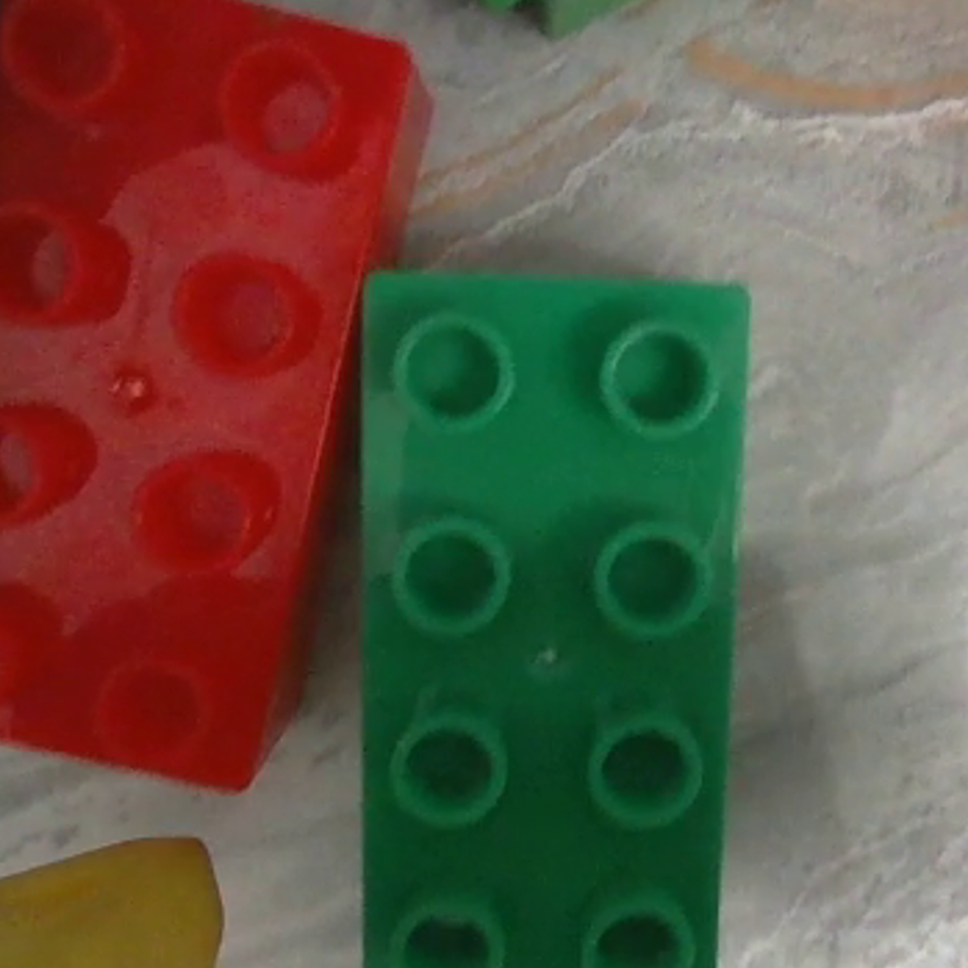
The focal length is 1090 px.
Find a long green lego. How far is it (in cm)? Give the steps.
Location: (547, 636)
Opposite edges: (361, 636), (733, 636)
Size in the image = 733 - 361 = 372 px
Actual size: about 3.1 cm
Depth = focal length * actual size / size in the image = 1090 * 3.1 / 372 = 9.1 cm
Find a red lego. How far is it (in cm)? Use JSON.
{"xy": [140, 375], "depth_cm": 8.7}
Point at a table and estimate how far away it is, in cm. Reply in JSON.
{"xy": [958, 403], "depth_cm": 11.1}
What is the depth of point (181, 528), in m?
0.09
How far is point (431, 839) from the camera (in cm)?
9.2
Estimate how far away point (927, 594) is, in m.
0.11
